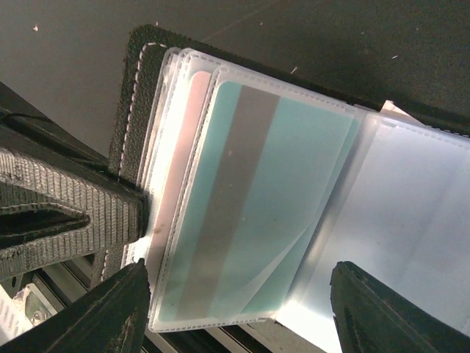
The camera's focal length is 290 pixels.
What's the remaining forward stroke to the teal credit card at pixel (250, 198)? Answer in a sentence. Answer: Along the tool axis, the teal credit card at pixel (250, 198) sits beyond the tool tip by 1.3 cm.
How far above or below the gripper's pointing line does the teal credit card at pixel (250, 198) sit in the in-hand camera? Answer in a sentence. Answer: In the gripper's own frame, the teal credit card at pixel (250, 198)'s up/down displacement from the approach line is 2.3 cm up.
